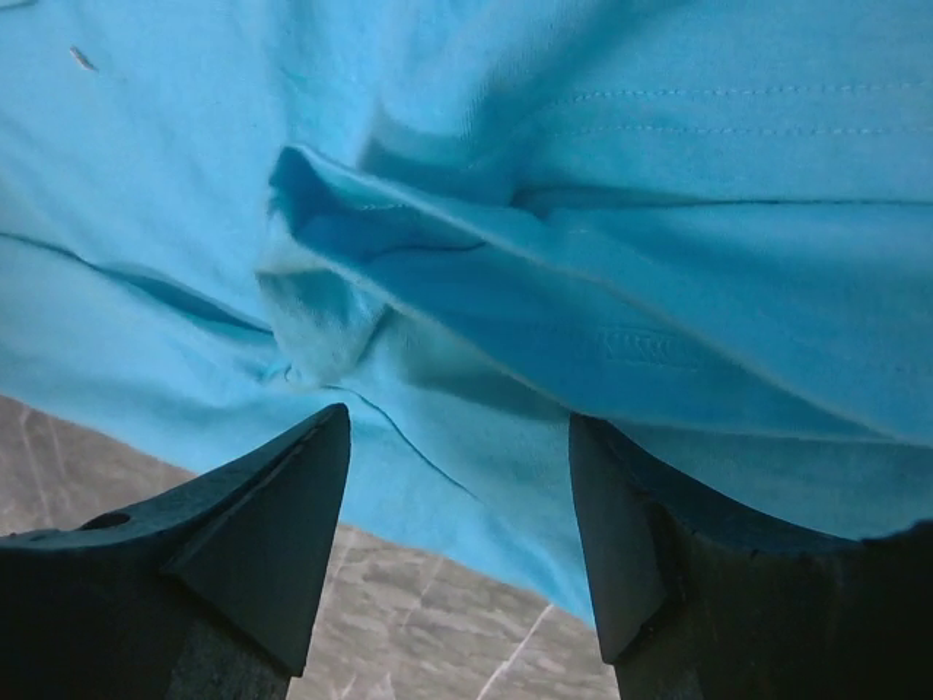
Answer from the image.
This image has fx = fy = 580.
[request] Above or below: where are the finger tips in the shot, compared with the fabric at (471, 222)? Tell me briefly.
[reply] The finger tips appear below the fabric at (471, 222) in the shot.
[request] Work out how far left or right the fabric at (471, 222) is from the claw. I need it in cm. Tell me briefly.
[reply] I'd say 0.4cm to the right.
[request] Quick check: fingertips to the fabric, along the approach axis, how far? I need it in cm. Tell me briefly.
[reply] Something like 1.5cm.
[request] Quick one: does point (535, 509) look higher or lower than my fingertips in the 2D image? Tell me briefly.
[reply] Point (535, 509) is lower in the 2D image.
